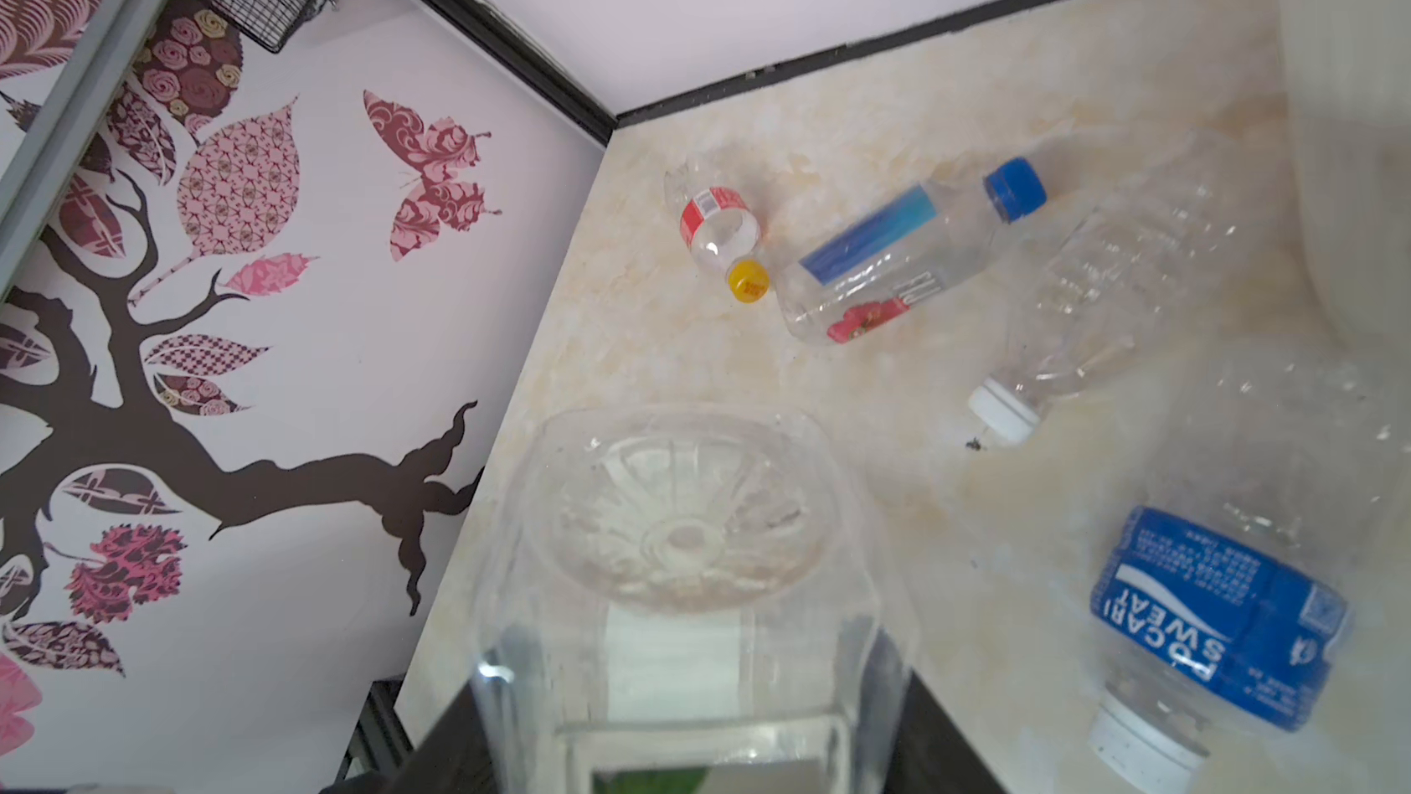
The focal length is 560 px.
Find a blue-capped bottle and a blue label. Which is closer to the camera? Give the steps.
Blue-capped bottle: at (923, 242), depth ≈ 36.4 cm
Blue label: at (1207, 601), depth ≈ 19.3 cm
Comparison: 19.3 < 36.4
Closer to the camera: blue label
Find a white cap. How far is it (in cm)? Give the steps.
Pixel: (1151, 759)
Edge pixels: (1123, 777), (1155, 726)
Size in the image = sqrt((1155 - 1123)^2 + (777 - 726)^2) = 60 px
Real size ≈ 2.1 cm
Distance = focal length * real size / size in the image = 560 * 2.1 / 60 = 19.6 cm
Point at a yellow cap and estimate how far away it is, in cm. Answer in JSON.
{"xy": [749, 280], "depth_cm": 43.6}
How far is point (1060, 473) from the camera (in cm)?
28.9
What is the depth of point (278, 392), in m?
0.591
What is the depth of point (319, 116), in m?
0.594
